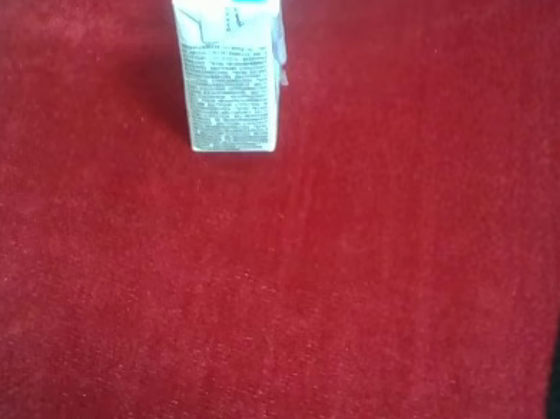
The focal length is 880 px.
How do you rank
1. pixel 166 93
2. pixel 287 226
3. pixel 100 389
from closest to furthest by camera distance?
1. pixel 100 389
2. pixel 287 226
3. pixel 166 93

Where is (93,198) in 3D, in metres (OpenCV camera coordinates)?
(-0.090, -0.005, 0.420)

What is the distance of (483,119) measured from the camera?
0.443 meters

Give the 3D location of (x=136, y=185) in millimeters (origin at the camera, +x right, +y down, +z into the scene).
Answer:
(-70, -12, 424)

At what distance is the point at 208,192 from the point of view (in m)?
0.421

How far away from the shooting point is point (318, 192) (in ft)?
1.382

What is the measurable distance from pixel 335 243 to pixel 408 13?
0.491 ft

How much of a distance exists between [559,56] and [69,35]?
26.0 cm

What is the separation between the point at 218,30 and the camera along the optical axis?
0.358 metres

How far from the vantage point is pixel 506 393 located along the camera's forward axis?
1.216 feet

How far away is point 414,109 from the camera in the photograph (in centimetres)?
44.7

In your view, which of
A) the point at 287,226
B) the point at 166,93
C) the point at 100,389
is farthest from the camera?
the point at 166,93

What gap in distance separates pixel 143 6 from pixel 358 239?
186mm

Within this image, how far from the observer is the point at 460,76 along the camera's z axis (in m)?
0.457

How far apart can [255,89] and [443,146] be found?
0.339ft

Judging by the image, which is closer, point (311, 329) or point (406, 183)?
point (311, 329)

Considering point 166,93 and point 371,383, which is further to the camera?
point 166,93

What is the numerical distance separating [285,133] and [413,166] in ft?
0.212

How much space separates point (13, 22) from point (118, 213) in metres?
0.142

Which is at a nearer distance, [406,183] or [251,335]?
[251,335]

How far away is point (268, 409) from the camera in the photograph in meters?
0.367

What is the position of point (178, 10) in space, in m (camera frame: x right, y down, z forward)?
(-0.041, -0.080, 0.352)

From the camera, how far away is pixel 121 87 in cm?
45.5
